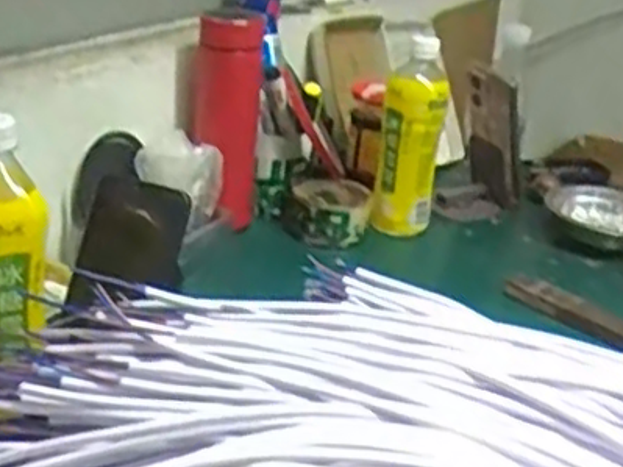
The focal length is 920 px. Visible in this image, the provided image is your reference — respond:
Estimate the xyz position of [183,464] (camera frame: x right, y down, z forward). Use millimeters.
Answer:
(-66, 119, 472)

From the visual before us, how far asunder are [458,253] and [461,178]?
19.3 cm

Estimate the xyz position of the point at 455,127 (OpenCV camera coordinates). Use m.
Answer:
(0.198, -0.146, 1.277)

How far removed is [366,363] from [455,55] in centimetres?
94.4

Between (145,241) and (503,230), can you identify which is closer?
(145,241)

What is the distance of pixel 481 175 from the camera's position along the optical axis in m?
1.13

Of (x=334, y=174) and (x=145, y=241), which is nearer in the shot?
(x=145, y=241)

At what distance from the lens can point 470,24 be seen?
4.708ft

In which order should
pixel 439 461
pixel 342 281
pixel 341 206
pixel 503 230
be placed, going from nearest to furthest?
1. pixel 439 461
2. pixel 342 281
3. pixel 341 206
4. pixel 503 230

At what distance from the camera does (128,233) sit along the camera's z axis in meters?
0.71

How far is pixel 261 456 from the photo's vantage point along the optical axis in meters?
0.46

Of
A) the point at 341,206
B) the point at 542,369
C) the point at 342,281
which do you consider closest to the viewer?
the point at 542,369

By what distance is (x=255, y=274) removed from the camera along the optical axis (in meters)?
1.05

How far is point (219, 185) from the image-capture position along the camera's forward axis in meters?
0.89

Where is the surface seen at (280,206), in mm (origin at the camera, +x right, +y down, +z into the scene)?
(-35, -29, 1024)

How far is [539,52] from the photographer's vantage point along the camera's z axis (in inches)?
75.03

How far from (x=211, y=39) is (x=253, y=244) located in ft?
0.82

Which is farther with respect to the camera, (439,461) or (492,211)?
(492,211)

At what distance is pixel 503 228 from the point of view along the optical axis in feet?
3.54

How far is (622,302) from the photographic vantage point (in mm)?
928

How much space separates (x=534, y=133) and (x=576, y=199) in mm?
1093

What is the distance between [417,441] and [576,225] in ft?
2.13
